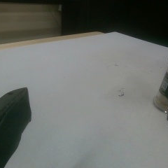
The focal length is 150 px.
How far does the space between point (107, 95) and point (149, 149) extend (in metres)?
0.110

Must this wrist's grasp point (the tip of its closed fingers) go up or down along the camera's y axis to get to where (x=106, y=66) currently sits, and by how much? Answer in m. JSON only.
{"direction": "up", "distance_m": 0.051}

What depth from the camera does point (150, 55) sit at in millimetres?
486

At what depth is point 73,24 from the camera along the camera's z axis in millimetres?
1438

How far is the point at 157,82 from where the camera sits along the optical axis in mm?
331

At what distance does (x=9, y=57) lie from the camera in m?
0.350

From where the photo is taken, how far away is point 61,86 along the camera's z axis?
27.3 cm

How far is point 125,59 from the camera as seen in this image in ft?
1.381

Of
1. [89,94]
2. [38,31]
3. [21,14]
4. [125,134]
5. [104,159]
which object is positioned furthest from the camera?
[38,31]

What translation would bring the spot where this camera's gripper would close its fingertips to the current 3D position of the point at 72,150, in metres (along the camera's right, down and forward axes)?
(-0.022, 0.066, 0.054)

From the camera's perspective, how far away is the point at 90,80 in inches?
11.91

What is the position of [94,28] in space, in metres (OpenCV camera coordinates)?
(0.077, -0.419, 1.157)

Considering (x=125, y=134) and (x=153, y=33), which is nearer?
(x=125, y=134)

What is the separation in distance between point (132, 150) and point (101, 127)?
0.155 feet

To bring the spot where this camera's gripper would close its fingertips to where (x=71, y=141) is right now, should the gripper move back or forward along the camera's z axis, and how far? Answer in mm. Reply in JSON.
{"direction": "forward", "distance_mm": 65}

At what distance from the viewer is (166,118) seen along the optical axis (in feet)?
0.760

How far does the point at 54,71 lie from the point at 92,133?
6.67 inches

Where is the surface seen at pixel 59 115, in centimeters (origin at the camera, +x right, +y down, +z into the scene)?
(-3.4, 4.4, 21.1)

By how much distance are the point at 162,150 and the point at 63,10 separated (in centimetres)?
163.8

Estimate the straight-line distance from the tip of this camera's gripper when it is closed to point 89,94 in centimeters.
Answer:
14.9

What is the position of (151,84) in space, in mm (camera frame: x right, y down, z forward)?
(142, 1, 320)

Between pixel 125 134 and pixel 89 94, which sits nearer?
pixel 125 134

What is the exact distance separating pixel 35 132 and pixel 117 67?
10.11 inches

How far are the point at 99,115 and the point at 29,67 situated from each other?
18.8 centimetres

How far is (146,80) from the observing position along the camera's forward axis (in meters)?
0.333

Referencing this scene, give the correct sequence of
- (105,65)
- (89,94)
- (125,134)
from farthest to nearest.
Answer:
(105,65), (89,94), (125,134)

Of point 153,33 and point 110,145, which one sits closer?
point 110,145
